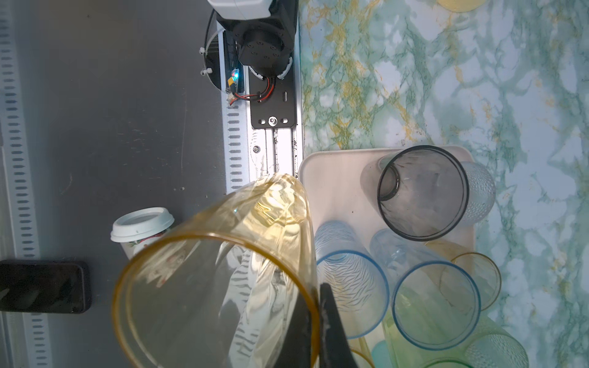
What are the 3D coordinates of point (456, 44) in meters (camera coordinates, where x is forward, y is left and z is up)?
(0.315, -0.221, 0.192)

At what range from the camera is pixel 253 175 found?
33.6 cm

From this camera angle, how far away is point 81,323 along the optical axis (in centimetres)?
36.0

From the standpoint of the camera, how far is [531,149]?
322 mm

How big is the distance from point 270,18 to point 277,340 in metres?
0.235

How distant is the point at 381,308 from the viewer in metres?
0.198

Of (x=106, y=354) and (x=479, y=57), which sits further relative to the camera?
(x=106, y=354)

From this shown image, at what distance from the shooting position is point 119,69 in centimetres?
33.1

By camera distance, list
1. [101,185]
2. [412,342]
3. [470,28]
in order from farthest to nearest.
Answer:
1. [101,185]
2. [470,28]
3. [412,342]

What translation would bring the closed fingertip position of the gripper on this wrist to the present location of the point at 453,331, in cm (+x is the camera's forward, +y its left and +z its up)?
(10.6, -13.9, -8.9)

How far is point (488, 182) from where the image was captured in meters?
0.246

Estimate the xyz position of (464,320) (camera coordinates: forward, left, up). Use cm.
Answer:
(19.9, -14.8, -12.9)

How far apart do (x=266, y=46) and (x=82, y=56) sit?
351 millimetres

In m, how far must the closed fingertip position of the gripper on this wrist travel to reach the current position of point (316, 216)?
0.241

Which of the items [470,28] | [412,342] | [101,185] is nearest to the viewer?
[412,342]

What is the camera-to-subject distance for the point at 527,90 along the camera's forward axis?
1.037 ft

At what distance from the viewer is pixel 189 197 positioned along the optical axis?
13.43 inches

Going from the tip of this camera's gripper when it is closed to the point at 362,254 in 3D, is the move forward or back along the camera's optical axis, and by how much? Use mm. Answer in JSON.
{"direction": "forward", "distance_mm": 102}

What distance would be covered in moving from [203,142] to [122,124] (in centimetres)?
13.6

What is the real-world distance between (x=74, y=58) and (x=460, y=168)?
0.563 m

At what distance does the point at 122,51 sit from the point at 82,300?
389 millimetres

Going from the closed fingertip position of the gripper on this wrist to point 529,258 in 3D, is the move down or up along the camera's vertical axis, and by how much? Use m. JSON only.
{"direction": "down", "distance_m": 0.071}

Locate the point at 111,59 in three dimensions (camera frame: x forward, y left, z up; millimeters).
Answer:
(330, 320, 179)

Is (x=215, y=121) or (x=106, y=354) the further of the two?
(x=106, y=354)

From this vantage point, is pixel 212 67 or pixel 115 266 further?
pixel 115 266

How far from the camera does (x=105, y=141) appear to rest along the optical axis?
33.9cm

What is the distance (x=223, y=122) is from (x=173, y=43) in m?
0.139
